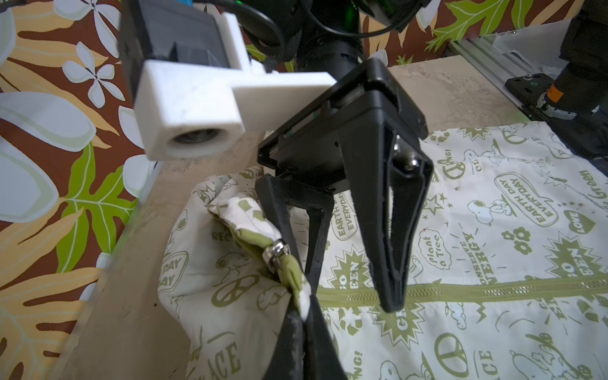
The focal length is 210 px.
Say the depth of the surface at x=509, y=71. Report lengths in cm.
45.5 cm
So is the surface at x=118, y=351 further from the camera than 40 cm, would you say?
no
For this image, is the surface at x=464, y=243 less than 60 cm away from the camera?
yes
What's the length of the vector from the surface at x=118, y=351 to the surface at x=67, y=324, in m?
0.115 m
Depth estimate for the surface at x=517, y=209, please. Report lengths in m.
0.278 m
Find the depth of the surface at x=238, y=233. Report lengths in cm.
11.4 cm
